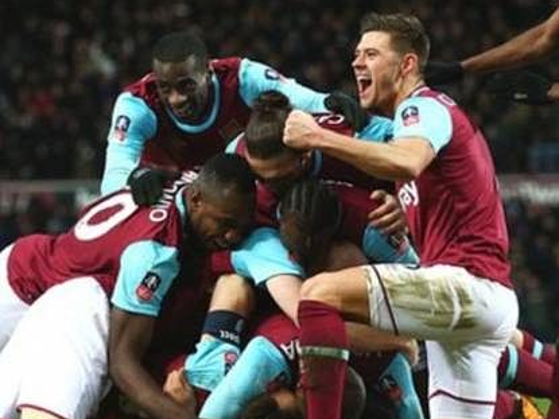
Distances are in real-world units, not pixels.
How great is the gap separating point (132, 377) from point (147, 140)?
2338 millimetres

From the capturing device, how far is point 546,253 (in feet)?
67.8

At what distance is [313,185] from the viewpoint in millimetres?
7704

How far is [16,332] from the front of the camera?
7858 millimetres

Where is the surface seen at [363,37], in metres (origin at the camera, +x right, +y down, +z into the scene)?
(0.33, -0.68, 7.57)

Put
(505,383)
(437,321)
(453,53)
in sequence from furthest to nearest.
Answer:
(453,53) → (505,383) → (437,321)

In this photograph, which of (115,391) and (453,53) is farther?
(453,53)

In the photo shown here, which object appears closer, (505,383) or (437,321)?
(437,321)

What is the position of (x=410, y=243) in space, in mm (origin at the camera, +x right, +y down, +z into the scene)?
(557, 143, 8172)

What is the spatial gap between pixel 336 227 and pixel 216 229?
0.52 m

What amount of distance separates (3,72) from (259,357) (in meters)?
18.6

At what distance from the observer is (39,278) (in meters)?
8.29

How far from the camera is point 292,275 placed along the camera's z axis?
774cm

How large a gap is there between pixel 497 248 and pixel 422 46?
0.86 meters

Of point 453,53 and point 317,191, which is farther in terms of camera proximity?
point 453,53

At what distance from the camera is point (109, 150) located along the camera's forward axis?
30.9ft

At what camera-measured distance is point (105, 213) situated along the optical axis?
27.4 feet

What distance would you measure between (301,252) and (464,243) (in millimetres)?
759

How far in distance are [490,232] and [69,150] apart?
16089 mm

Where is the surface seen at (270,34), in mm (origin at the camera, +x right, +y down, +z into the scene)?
(-122, -2269, 24781)

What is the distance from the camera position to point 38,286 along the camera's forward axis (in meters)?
8.29

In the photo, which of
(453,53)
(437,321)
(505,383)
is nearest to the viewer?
(437,321)

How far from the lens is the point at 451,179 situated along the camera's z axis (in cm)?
731
